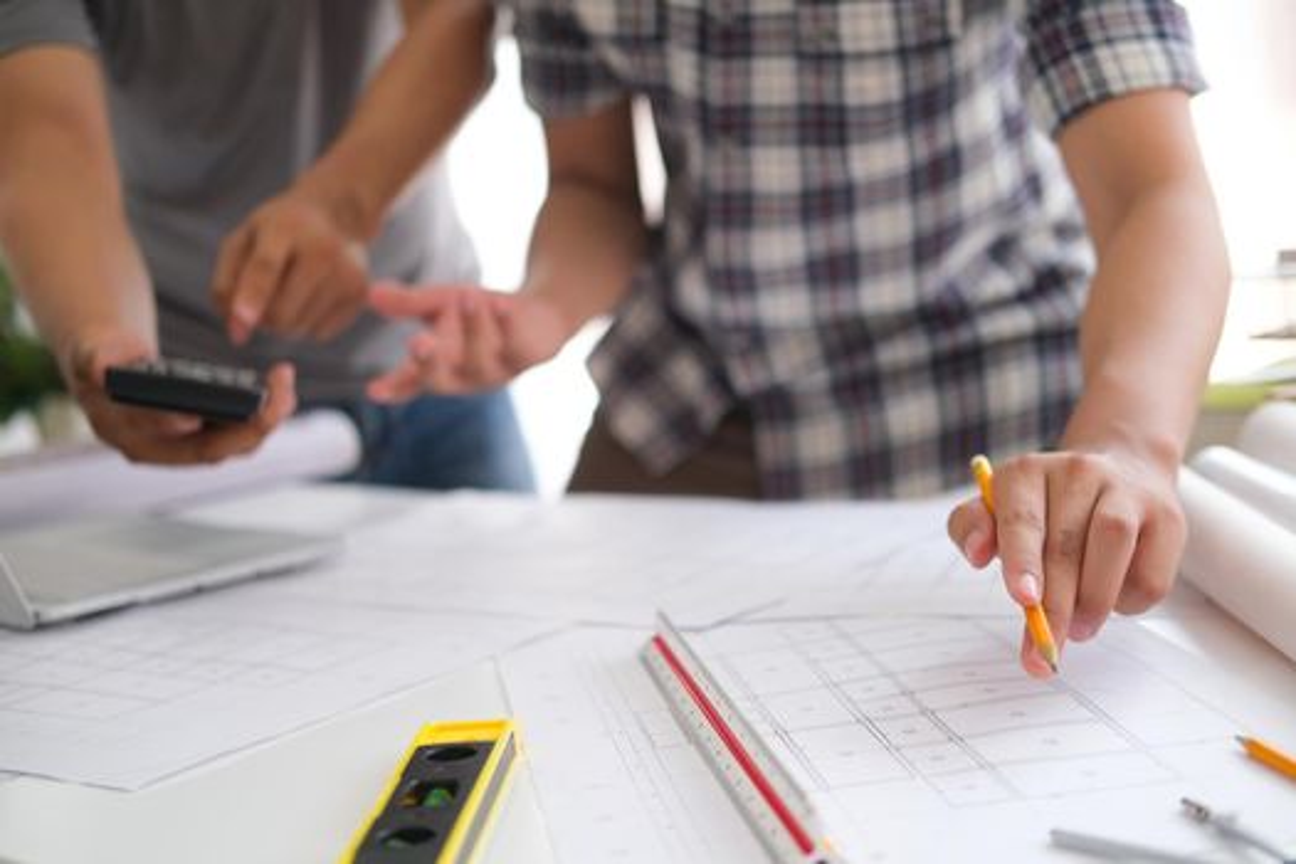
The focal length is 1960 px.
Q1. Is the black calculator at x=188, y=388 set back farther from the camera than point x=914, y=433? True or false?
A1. false

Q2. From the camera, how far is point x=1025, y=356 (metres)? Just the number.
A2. 1.62

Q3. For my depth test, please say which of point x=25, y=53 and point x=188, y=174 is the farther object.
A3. point x=188, y=174

